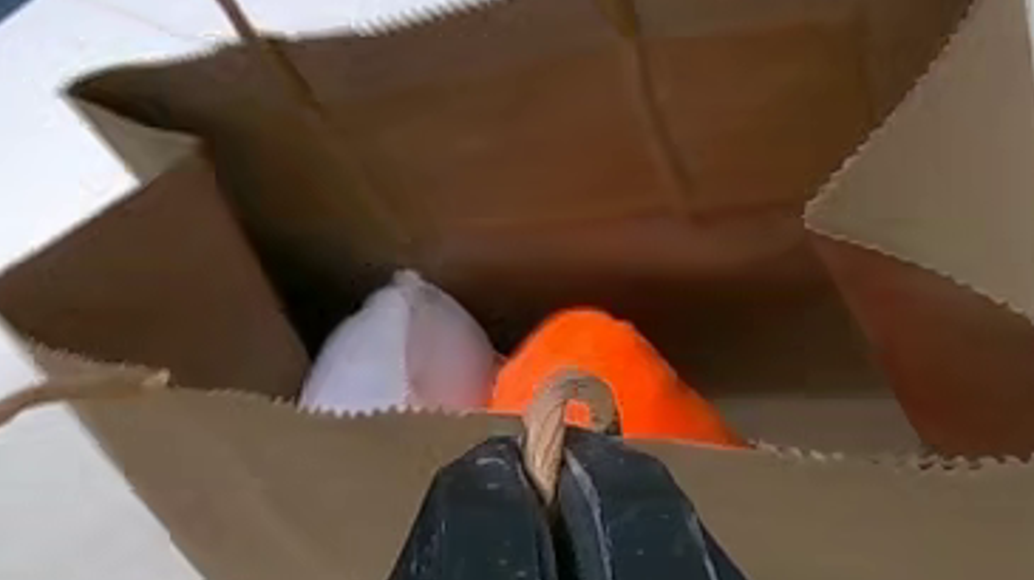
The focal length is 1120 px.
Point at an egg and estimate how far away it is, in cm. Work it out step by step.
Position in the image: (400, 349)
Edge pixels: (327, 340), (488, 340)
Apparent size = 488 - 327 = 161 px
True size ~ 4.4 cm
Depth = focal length * true size / apparent size = 1120 * 4.4 / 161 = 30.6 cm
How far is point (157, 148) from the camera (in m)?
0.275
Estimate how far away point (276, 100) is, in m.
0.271
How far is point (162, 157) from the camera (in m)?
0.276
